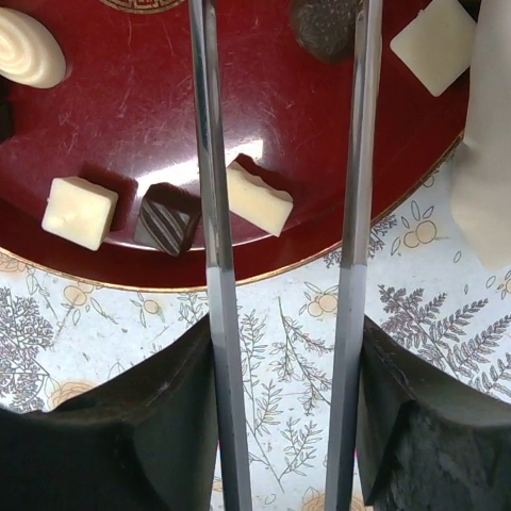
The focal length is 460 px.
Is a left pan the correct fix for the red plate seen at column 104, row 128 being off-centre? yes
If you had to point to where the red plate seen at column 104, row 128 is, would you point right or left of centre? left
